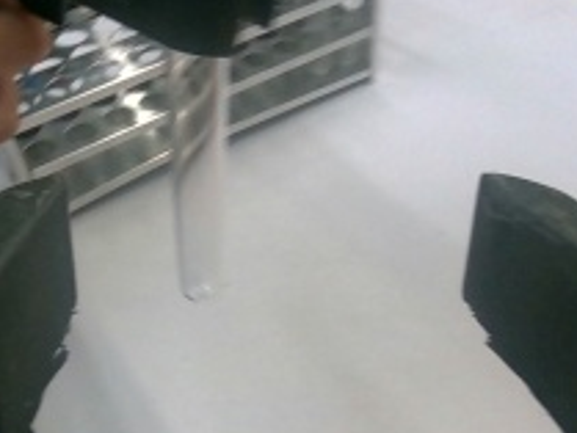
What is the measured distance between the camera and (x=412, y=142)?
14.49 inches

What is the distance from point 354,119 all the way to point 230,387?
201 mm

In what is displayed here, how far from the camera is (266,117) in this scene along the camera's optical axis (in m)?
0.376

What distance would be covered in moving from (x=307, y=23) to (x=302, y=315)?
190 millimetres

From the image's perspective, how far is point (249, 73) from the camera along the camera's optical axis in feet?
1.157

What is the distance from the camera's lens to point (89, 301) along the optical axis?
286mm

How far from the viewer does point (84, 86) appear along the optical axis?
29.6cm

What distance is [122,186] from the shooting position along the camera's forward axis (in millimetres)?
348

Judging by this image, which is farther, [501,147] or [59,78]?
[501,147]

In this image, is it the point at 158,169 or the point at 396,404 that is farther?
the point at 158,169

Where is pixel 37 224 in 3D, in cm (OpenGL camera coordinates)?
(-3.6, -0.1, -8.2)

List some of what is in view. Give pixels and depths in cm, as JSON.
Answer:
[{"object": "white table", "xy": [498, 67], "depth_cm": 42.6}]

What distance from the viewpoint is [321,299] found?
28.3 centimetres

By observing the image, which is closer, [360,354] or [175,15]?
[175,15]

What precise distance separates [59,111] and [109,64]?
0.041m

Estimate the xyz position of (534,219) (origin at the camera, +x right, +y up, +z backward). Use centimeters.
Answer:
(3.4, 0.0, -8.8)

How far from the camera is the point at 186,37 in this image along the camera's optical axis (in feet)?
0.392

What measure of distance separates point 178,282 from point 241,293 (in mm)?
33
